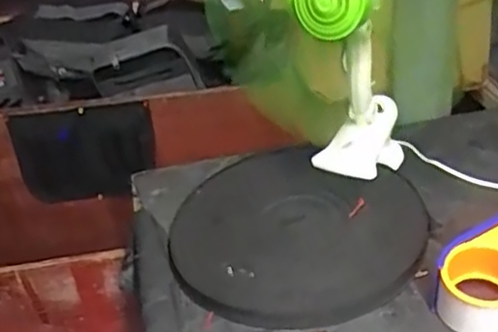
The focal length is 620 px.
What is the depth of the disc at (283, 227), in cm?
69.3
